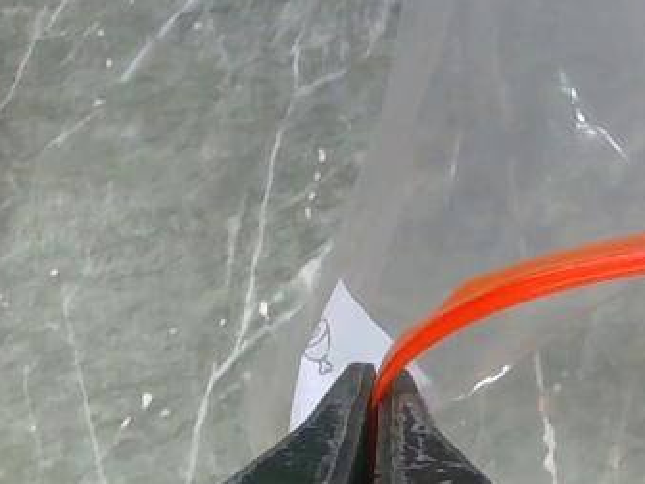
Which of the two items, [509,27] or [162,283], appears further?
[509,27]

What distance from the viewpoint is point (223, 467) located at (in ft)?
1.130

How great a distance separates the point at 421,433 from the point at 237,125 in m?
0.295

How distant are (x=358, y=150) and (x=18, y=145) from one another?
0.159 meters

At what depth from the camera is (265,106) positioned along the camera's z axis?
1.265 ft

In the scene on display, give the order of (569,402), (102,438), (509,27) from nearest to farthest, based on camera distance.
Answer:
(102,438) → (569,402) → (509,27)

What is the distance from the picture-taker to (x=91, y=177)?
1.206 feet

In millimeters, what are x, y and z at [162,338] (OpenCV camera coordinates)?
(-73, 45, 355)

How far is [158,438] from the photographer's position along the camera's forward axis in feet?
1.130

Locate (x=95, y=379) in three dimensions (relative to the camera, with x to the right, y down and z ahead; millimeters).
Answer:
(-101, 62, 347)

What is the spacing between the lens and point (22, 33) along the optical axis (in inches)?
14.92

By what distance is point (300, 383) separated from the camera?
1.167ft

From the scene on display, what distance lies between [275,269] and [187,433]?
0.086 metres

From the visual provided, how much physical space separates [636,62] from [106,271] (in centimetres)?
31.4

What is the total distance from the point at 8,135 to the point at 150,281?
0.093m

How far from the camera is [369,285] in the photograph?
0.372m

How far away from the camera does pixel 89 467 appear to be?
0.339 m

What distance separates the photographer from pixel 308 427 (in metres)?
0.108

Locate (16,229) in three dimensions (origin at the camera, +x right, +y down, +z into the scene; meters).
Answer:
(-0.137, -0.005, 0.358)

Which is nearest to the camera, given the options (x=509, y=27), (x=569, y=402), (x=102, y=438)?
(x=102, y=438)

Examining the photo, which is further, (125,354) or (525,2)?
(525,2)

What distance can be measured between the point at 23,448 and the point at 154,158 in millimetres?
143

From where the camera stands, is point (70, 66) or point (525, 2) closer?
point (70, 66)
